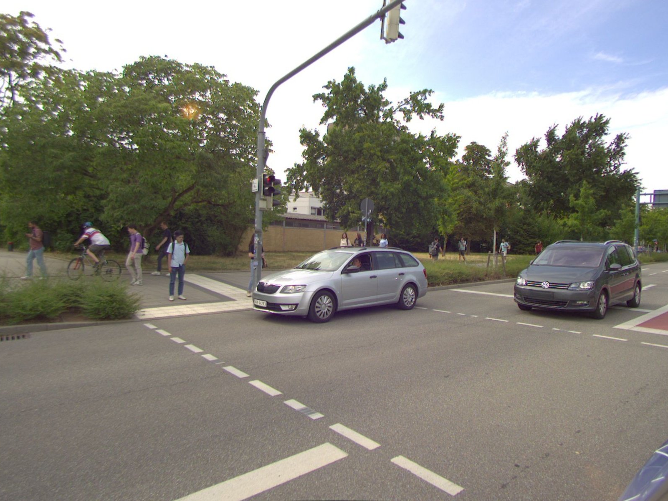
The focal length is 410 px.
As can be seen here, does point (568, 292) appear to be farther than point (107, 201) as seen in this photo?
No

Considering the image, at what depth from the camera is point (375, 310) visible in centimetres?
954

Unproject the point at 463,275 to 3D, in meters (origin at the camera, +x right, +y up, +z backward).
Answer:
(4.92, -0.91, -15.70)

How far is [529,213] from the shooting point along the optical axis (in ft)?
165

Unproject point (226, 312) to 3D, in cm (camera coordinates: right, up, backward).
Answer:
(-235, -131, -912)

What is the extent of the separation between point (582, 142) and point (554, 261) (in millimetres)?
51616

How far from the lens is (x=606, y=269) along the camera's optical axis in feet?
29.6

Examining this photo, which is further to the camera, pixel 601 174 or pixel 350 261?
pixel 601 174

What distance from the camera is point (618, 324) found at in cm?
807

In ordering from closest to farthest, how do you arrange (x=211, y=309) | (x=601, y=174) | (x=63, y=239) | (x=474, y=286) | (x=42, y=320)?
(x=42, y=320) < (x=211, y=309) < (x=474, y=286) < (x=63, y=239) < (x=601, y=174)

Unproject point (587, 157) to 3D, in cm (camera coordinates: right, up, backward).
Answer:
(3134, 1106, -5088)

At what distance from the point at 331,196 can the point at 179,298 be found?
64.2 ft

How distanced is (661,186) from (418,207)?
111 ft

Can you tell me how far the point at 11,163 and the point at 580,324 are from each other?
57.1 ft

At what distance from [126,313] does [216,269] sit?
8.25 metres

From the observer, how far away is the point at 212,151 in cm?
1407

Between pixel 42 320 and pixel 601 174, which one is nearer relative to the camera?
pixel 42 320

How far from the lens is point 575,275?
895cm

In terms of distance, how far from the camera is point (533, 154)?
56721 millimetres

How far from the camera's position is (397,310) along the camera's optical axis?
9518 millimetres

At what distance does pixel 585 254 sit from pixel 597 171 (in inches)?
1962

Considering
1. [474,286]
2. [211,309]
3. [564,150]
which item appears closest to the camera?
[211,309]

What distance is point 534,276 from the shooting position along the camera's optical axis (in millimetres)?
9451
